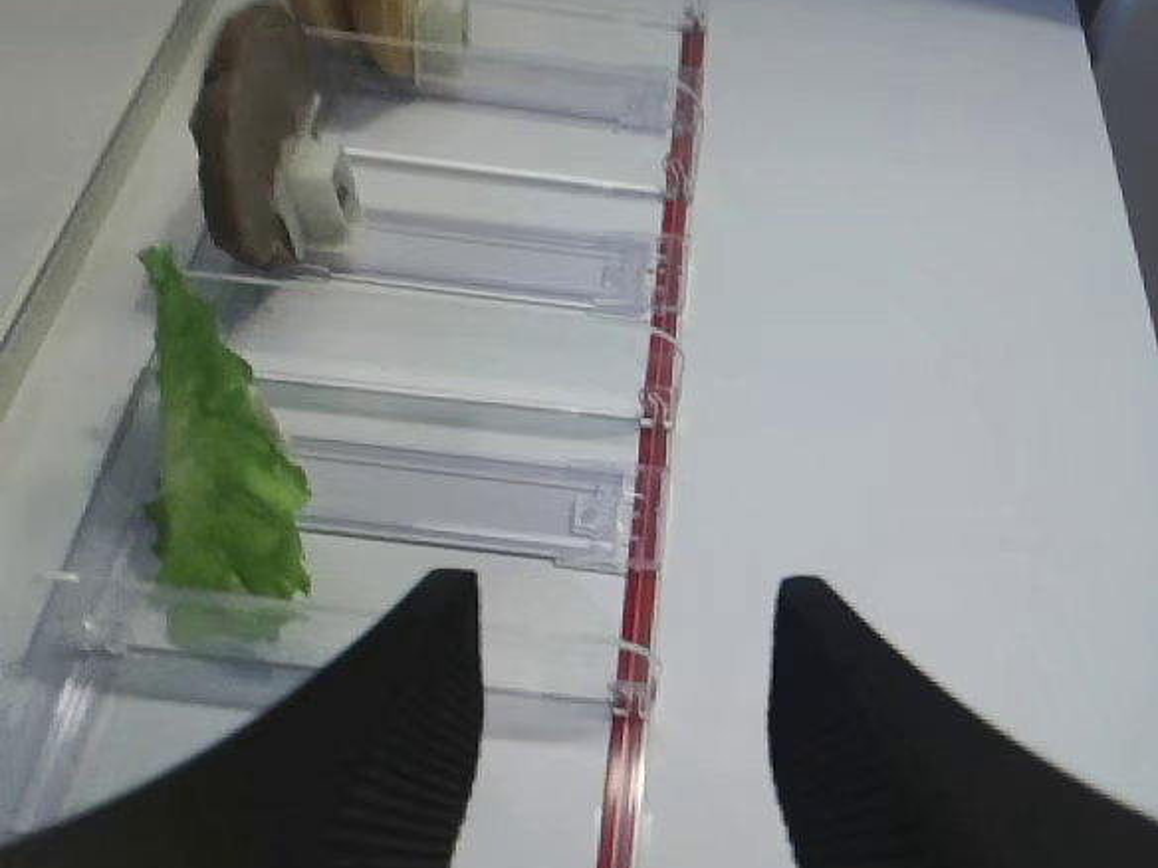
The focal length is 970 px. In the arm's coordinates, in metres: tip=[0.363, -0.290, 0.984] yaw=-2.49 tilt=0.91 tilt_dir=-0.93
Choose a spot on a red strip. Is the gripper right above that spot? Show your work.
Red strip: pixel (623, 795)
Where the gripper would land: (621, 838)
Gap right in the picture ≈ 0.000 m
Gap up in the picture ≈ 0.011 m
Picture right, in the arm's axes = (cos(yaw), sin(yaw)) = (cos(-2.49), sin(-2.49)) = (-0.795, -0.606)
Picture up, in the arm's axes = (-sin(yaw), cos(yaw)) = (0.606, -0.795)
Move = gap right * picture right + gap up * picture up = 0.000 * (-0.795, -0.606) + 0.011 * (0.606, -0.795) = (0.007, -0.009) m
New position = tip + move = (0.363, -0.290) + (0.007, -0.009) = (0.370, -0.299) m
Length of the move = sqrt(0.007^2 + (-0.009)^2) = 0.011 m
Lined up (within 0.02 m)? 0.011 < 0.02, so yes
